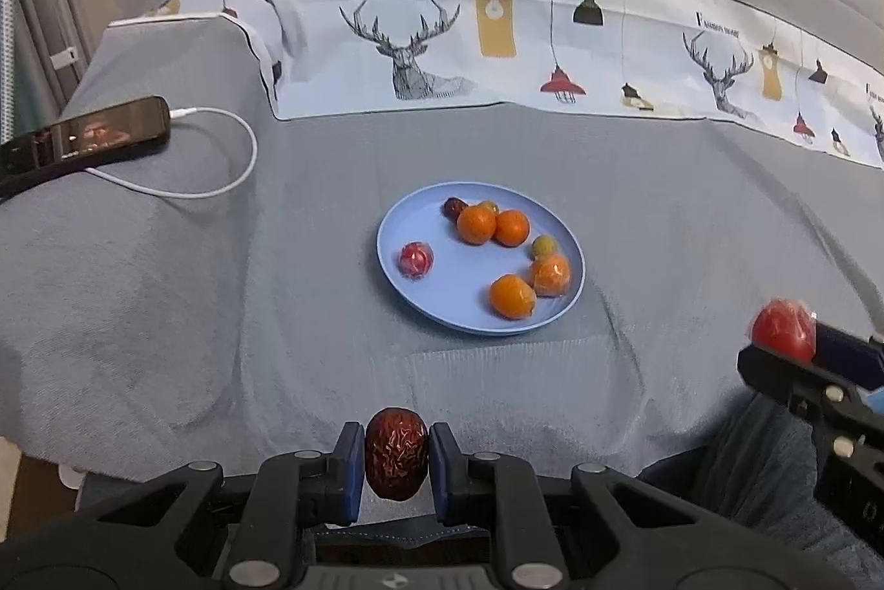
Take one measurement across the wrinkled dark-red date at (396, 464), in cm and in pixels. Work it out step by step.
True span ≈ 2.9 cm
Edge pixels: (396, 407), (396, 501)
Apparent span = 501 - 407 = 94 px
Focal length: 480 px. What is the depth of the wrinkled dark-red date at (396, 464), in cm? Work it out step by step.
Distance from the camera = focal length * true span / apparent span = 480 * 2.9 / 94 = 14.8 cm
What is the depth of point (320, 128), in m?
0.608
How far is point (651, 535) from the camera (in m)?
0.065
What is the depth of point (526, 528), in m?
0.073
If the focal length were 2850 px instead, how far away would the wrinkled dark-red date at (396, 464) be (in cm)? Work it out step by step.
Distance from the camera = focal length * true span / apparent span = 2850 * 2.9 / 94 = 87.9 cm
